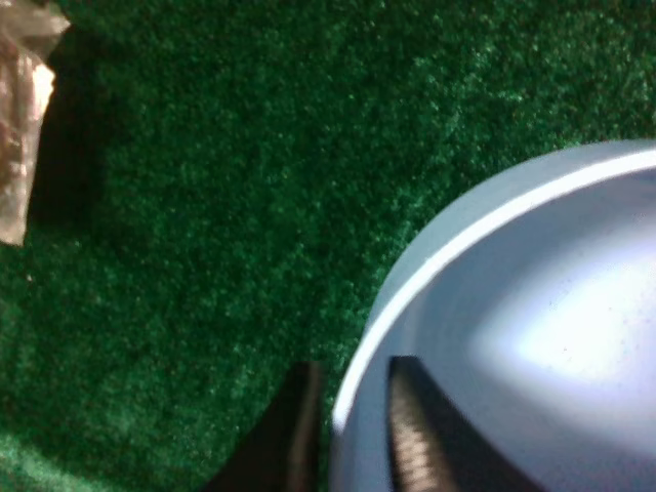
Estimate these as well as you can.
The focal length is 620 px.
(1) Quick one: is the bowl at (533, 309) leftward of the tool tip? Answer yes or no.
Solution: no
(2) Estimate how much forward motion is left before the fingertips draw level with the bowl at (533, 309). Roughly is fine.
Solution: 26 millimeters
